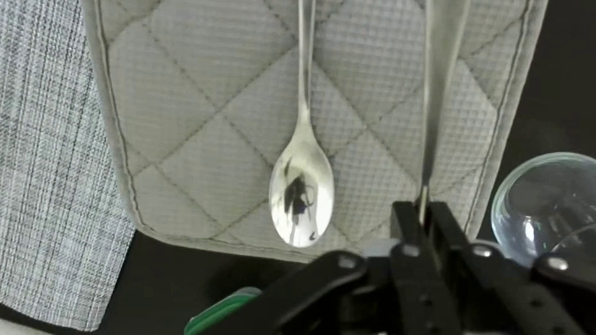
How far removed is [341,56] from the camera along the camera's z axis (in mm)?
211

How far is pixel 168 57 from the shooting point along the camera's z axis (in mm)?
223

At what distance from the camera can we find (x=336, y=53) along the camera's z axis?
0.210 metres

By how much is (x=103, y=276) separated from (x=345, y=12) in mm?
342

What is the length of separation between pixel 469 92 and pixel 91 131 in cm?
29.1

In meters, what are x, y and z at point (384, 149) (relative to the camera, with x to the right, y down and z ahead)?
(0.044, -0.009, 0.230)

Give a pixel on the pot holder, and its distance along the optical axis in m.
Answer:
(183,115), 0.235 m

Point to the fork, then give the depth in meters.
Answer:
[437, 71], 0.150 meters

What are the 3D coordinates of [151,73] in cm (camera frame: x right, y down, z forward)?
(-7.0, -4.5, 22.7)

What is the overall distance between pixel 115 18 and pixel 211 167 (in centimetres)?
8.2

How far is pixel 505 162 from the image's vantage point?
33.8 cm

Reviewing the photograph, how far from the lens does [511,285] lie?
0.326 feet

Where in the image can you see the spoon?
[304, 102]

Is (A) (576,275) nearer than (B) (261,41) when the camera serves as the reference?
Yes

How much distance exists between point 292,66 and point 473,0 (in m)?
0.085

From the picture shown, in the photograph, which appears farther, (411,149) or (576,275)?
(411,149)

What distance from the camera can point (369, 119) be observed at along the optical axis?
223 mm

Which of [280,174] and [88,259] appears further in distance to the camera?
[88,259]

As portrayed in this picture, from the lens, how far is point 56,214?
409mm

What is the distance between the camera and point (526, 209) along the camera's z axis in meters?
0.329
